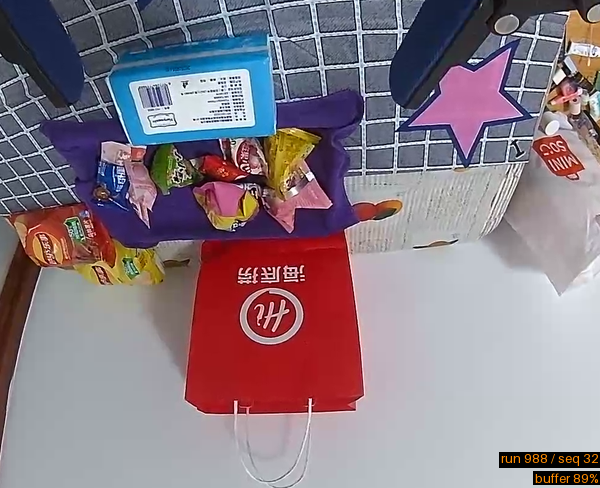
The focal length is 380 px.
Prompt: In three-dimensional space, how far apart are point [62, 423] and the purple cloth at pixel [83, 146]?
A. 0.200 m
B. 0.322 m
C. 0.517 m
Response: C

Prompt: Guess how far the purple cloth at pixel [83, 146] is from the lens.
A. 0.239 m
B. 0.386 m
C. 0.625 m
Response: B

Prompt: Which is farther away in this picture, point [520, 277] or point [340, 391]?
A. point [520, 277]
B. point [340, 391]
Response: A

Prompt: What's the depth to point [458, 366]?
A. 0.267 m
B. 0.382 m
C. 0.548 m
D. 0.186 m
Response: C

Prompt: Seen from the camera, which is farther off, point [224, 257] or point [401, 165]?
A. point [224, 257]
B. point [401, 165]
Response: A

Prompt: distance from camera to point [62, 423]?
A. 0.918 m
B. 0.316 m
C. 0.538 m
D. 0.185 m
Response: C

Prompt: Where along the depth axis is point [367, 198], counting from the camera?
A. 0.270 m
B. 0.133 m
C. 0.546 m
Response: C

